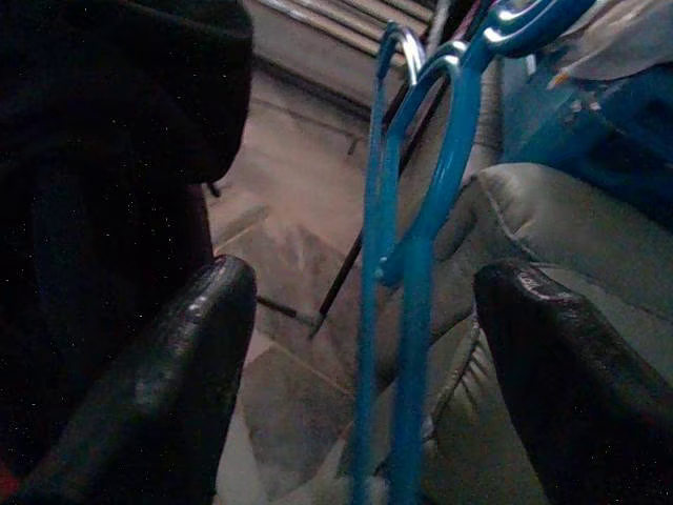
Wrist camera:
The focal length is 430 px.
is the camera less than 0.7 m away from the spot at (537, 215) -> yes
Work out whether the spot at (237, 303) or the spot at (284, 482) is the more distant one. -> spot at (284, 482)
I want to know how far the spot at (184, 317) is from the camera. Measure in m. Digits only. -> 0.07
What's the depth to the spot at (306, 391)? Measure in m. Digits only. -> 0.83
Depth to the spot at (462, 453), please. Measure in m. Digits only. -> 0.35
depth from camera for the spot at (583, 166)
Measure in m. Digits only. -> 0.54
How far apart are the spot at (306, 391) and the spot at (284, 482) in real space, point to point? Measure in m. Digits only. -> 0.16
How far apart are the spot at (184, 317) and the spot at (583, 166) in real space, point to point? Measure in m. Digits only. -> 0.59
